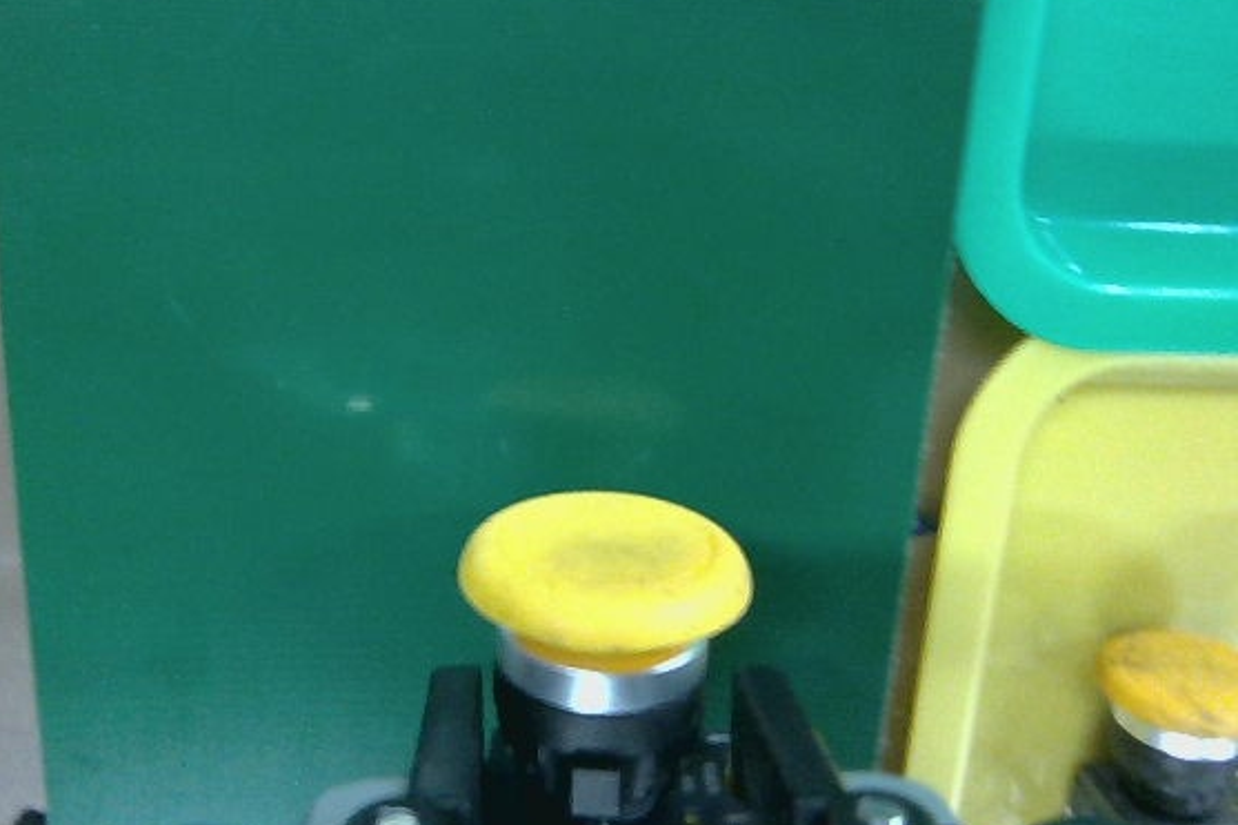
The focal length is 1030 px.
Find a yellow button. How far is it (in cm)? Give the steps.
Pixel: (603, 579)
Opposite edges: (461, 564), (750, 596)
Size in pixels = sqrt((750 - 461)^2 + (596 - 564)^2) = 291 px
Real size: about 4.1 cm
Distance from the camera = focal length * real size / size in pixels = 1030 * 4.1 / 291 = 14.5 cm
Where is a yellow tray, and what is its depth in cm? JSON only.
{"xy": [1092, 485], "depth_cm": 24.8}
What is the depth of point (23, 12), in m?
0.147
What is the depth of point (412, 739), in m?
0.180
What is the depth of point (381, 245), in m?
0.158
